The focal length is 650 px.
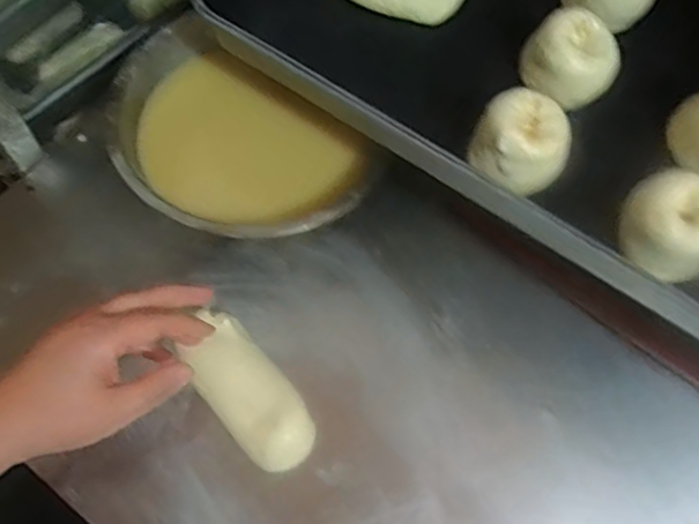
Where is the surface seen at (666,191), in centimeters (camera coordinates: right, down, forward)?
(19.2, -4.3, 39.9)

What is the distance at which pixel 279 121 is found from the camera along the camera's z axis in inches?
23.15

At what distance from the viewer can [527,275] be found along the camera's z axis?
54.0 cm

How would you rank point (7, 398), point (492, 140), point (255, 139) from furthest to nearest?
point (255, 139), point (492, 140), point (7, 398)

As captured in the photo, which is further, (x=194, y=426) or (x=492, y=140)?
(x=194, y=426)

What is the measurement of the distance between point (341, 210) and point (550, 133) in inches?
6.11

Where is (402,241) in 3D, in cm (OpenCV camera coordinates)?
(4.4, -1.7, 54.5)

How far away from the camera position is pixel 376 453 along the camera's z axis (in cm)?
48.1

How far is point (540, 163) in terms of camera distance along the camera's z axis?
421 millimetres

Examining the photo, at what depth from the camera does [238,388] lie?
18.36 inches

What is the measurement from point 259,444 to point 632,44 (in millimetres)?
723

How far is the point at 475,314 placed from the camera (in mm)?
532

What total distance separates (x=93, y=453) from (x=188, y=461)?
2.63 inches

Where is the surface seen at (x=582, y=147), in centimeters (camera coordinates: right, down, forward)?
(33.3, -16.4, 93.7)

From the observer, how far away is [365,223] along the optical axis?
545mm

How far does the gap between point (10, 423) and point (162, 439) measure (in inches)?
5.10

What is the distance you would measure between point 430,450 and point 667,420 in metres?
0.178

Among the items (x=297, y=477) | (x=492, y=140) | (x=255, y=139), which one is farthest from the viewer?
(x=255, y=139)

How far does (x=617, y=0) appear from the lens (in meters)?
0.479

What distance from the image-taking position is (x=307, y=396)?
1.612 ft

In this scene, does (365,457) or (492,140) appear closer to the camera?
(492,140)

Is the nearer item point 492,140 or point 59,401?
point 59,401

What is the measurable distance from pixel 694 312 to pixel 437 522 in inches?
8.68
